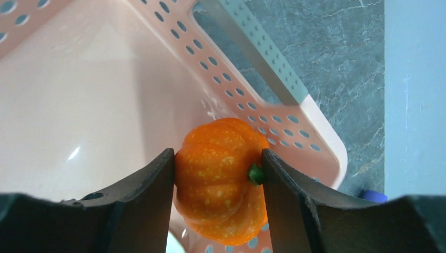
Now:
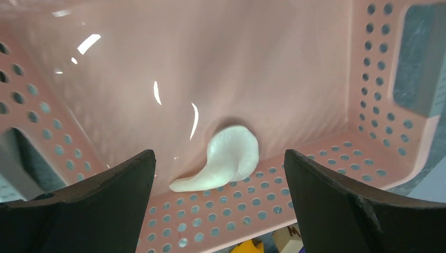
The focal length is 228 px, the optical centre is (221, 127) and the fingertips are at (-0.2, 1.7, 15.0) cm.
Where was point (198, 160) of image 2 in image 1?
out of view
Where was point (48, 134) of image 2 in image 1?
out of view
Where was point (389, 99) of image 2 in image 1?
[261, 101]
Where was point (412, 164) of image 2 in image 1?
[333, 155]
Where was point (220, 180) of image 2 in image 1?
out of view
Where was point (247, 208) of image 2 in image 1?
out of view
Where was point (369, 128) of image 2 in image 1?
[275, 137]
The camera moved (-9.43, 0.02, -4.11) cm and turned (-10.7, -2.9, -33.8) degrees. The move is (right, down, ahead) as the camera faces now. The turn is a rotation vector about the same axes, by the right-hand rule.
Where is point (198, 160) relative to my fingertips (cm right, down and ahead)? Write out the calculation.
Same point in image 1: out of view, so can't triangulate
Estimated depth ≈ 24.2 cm
Right of the camera = (x − centre x) × depth ÷ focal length = (198 − 221) × 24.2 ÷ 228 = -2.4 cm
Down from the camera = (y − centre y) × depth ÷ focal length = (160 − 127) × 24.2 ÷ 228 = 3.5 cm
Offset = (right, down, depth) − fingertips = (-2.4, 3.5, 24.2) − (-0.2, 1.7, 15.0) = (-2.2, 1.8, 9.2) cm
Between the fingers? no
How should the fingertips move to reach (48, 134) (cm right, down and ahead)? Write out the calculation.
Same point in image 1: out of view, so can't triangulate
Estimated depth ≈ 17.1 cm
Right of the camera ≈ -13.2 cm
Down from the camera ≈ 0.6 cm
Offset = (right, down, depth) − fingertips = (-13.2, 0.6, 17.1) − (-0.2, 1.7, 15.0) = (-13.0, -1.1, 2.1) cm
Between the fingers? no
